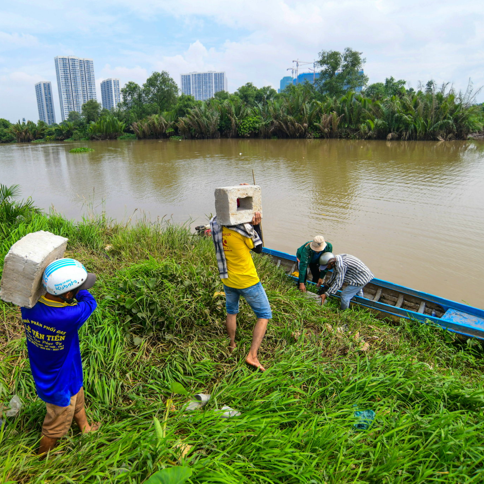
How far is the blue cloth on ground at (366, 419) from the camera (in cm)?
228.7
